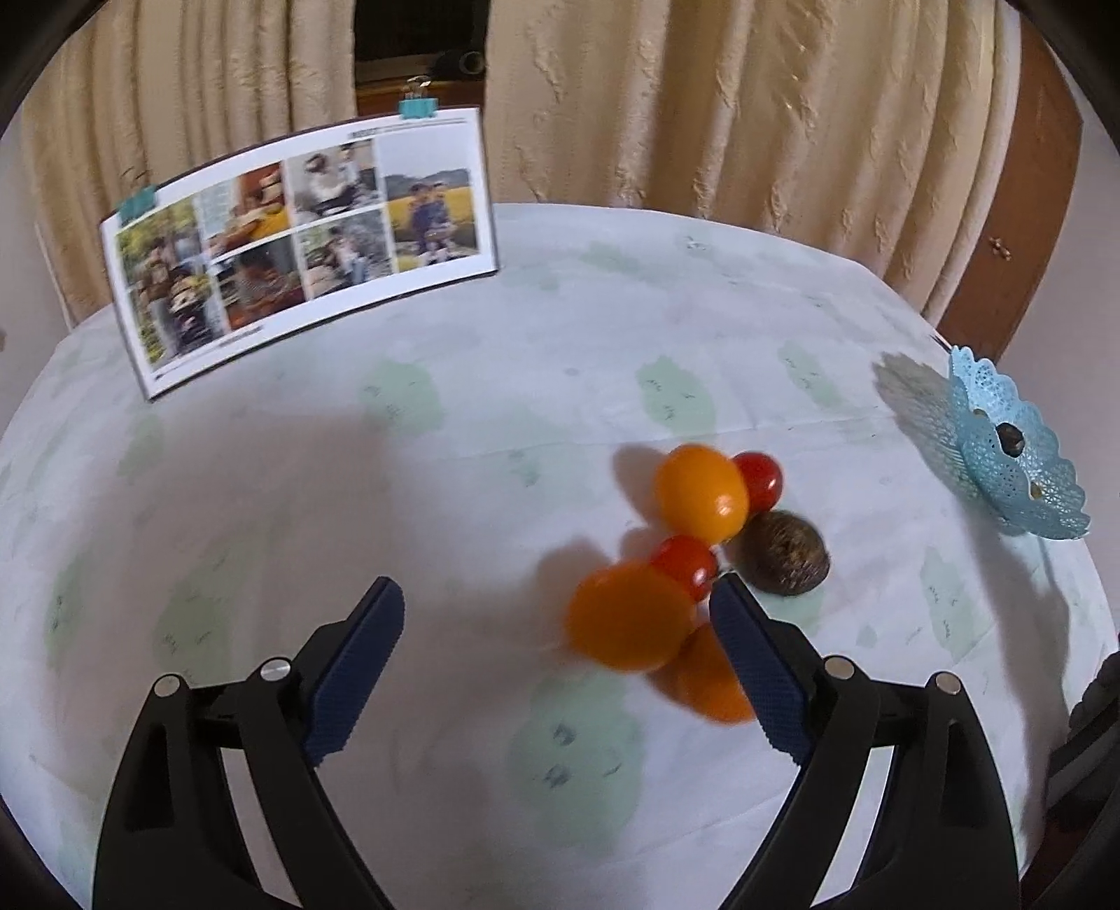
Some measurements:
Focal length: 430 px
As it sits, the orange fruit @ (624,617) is 3.1 centimetres tall.
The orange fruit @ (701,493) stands 3.2 centimetres high.
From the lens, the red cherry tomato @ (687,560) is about 14.7 centimetres away.
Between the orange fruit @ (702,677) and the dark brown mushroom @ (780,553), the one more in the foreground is the orange fruit.
